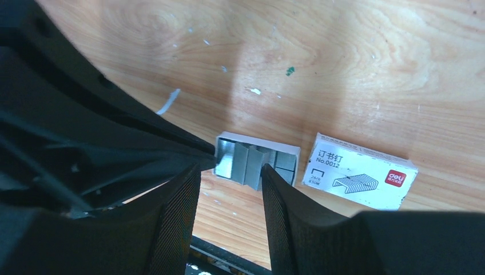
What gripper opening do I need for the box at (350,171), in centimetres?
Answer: 3.2 cm
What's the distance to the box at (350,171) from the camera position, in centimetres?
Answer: 13.9 cm
